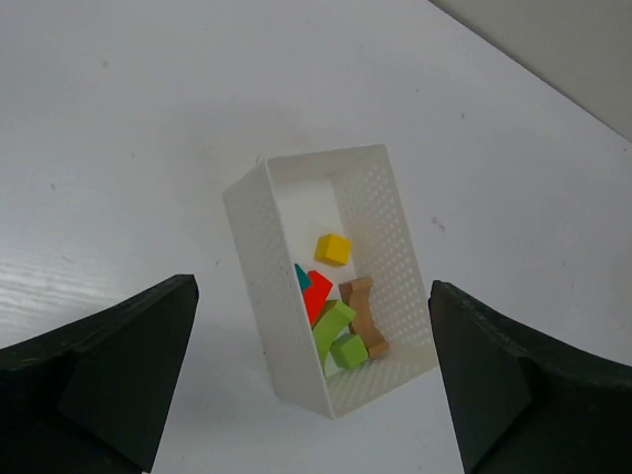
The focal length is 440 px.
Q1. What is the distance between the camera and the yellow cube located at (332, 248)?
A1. About 421 millimeters from the camera.

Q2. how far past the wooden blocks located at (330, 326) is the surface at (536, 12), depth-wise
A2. It's 168 millimeters deeper.

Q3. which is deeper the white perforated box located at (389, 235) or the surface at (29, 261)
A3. I'd go with the white perforated box located at (389, 235).

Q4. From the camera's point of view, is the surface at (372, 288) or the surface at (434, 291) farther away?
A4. Probably the surface at (372, 288).

